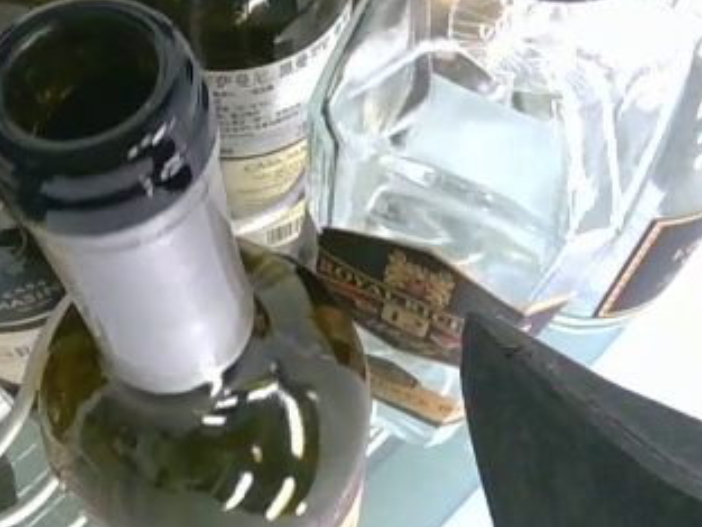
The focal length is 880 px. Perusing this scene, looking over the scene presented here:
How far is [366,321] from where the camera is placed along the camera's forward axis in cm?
24.4

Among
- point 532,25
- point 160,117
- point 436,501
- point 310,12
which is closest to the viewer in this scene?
point 160,117

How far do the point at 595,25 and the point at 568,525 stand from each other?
0.294ft

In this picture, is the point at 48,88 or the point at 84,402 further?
the point at 84,402

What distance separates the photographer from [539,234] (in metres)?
0.172

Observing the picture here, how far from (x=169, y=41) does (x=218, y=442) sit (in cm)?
9.3

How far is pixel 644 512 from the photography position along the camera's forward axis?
87mm

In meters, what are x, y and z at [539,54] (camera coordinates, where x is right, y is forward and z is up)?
(0.033, 0.158, 0.037)

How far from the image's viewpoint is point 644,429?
0.315ft

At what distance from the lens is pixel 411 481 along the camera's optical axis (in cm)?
47.4

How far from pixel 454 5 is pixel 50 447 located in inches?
4.92

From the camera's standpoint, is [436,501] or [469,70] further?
[436,501]

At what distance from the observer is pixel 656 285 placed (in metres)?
0.351

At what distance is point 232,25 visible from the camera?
23.2 cm

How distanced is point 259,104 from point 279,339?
10.0 centimetres

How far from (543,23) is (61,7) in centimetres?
8.6

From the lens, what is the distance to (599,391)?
108mm

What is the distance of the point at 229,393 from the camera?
166mm

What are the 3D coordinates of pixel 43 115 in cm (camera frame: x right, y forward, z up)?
(-3.8, 10.5, 1.8)

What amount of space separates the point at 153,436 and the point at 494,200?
7.9 cm

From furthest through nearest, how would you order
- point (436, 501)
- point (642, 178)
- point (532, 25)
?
point (436, 501), point (642, 178), point (532, 25)

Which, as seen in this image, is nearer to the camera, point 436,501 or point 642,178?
point 642,178

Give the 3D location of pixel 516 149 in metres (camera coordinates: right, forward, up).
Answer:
(0.029, 0.163, 0.021)
